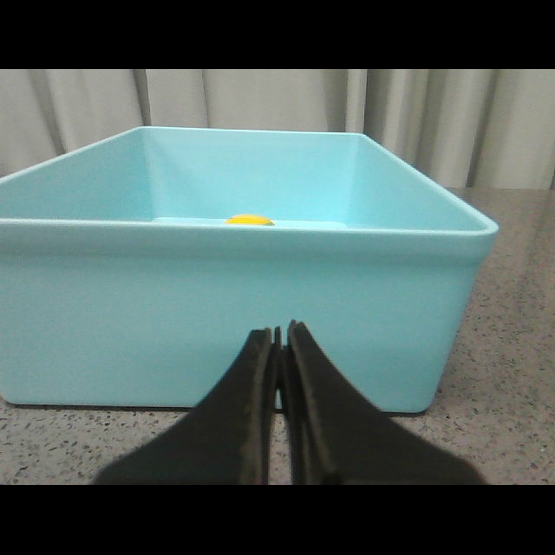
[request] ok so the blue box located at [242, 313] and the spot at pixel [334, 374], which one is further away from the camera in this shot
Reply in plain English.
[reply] The farther one is the blue box located at [242, 313].
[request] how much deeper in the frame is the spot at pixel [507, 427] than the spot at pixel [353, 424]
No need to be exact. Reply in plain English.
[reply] 142 millimetres farther.
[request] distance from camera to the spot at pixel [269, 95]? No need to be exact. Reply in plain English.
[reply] Roughly 636 millimetres from the viewpoint.
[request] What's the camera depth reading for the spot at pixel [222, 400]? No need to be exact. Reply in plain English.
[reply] The spot at pixel [222, 400] sits about 80 millimetres away.
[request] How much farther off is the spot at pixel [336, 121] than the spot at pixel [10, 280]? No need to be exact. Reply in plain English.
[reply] That's about 491 millimetres.
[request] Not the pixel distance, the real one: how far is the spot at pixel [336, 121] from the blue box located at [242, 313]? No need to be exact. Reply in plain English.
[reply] Around 549 millimetres, point to point.
